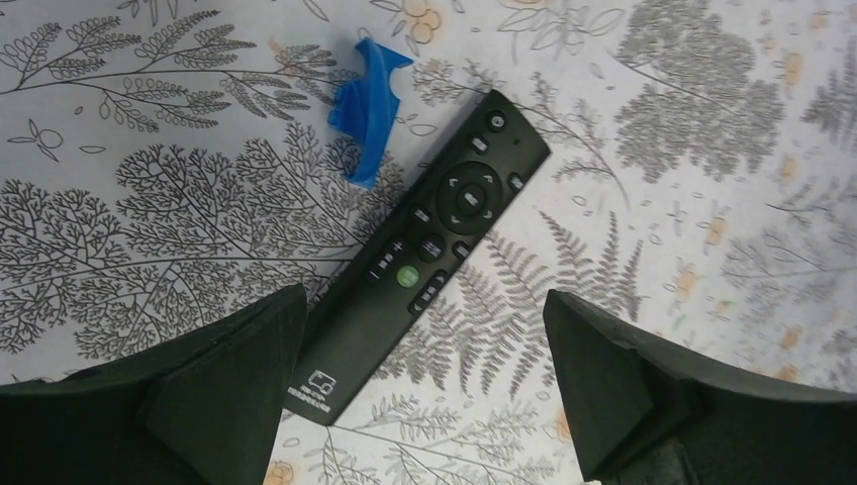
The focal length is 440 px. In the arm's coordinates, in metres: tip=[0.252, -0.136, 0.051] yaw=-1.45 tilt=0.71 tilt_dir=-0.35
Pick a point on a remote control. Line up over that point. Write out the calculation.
Remote control: at (435, 237)
Spot straight below the gripper: (401, 278)
Gap right in the picture ≈ 0.014 m
Gap up in the picture ≈ 0.016 m
Picture right, in the arm's axes = (cos(yaw), sin(yaw)) = (cos(-1.45), sin(-1.45)) = (0.121, -0.993)
Picture up, in the arm's axes = (-sin(yaw), cos(yaw)) = (0.993, 0.121)
Move = gap right × picture right + gap up × picture up = 0.014 × (0.121, -0.993) + 0.016 × (0.993, 0.121) = (0.018, -0.012) m
Target = tip + move = (0.252, -0.136) + (0.018, -0.012) = (0.270, -0.148) m
Distance to move = √(0.018² + (-0.012)²) = 0.022 m
Lined up before the move (within 0.02 m)? 0.022 ≥ 0.02, so no
